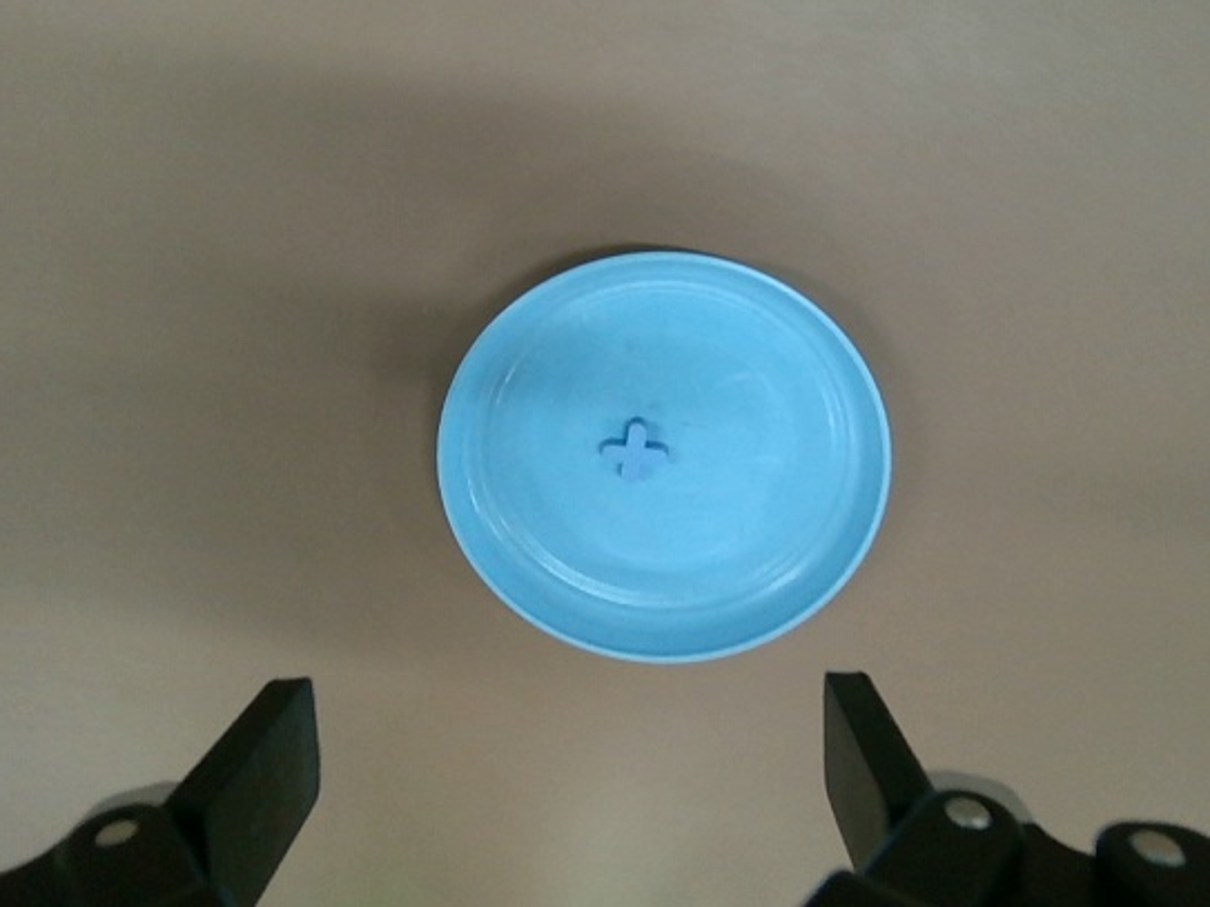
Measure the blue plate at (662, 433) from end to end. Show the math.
Physical span ≈ 19.4 cm
Endpoints: (437, 456), (890, 456)
Span in the image = 890 - 437 = 453 px
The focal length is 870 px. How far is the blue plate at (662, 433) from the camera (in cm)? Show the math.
Distance = focal length · physical span / span in the image = 870 · 19.4 / 453 = 37.3 cm
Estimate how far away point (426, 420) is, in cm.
39.7
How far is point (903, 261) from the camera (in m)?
0.360
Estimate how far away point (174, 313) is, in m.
0.385
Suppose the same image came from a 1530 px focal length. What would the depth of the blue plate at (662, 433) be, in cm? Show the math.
Distance = focal length · physical span / span in the image = 1530 · 19.4 / 453 = 65.5 cm
